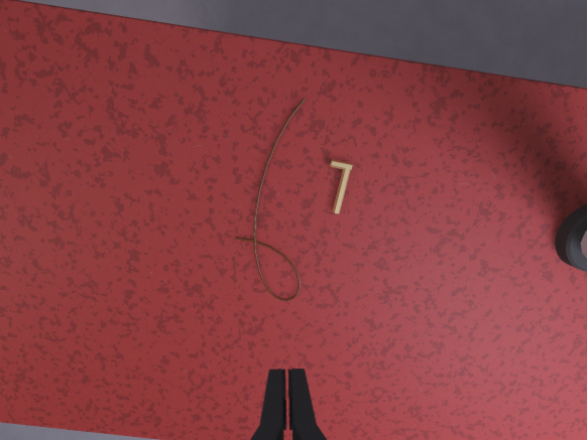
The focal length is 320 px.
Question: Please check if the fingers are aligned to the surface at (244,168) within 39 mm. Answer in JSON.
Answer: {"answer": false}

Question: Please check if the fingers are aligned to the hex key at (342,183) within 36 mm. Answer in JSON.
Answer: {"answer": false}

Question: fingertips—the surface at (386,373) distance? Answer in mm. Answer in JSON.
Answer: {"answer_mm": 422}

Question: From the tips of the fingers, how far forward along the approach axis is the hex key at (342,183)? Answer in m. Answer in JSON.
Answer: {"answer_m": 0.293}

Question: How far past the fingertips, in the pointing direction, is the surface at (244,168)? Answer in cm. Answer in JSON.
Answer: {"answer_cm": 30.0}

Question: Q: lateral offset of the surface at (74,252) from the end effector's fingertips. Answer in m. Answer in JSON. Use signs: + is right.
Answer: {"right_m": -0.282}

